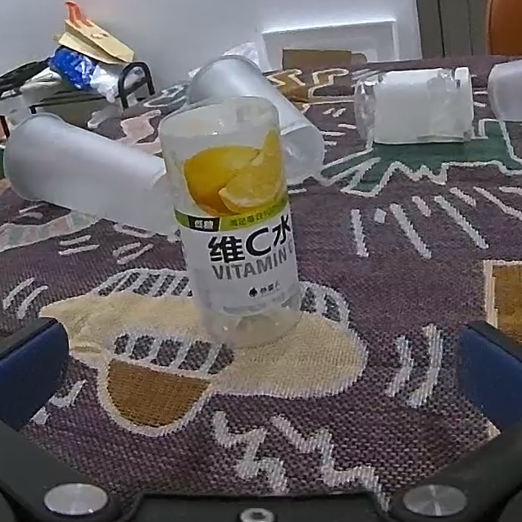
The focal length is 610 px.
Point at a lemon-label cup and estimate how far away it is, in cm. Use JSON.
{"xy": [223, 156], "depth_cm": 28.2}
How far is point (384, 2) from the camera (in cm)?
185.5
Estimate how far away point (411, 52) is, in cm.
189.4
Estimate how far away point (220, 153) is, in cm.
28.1
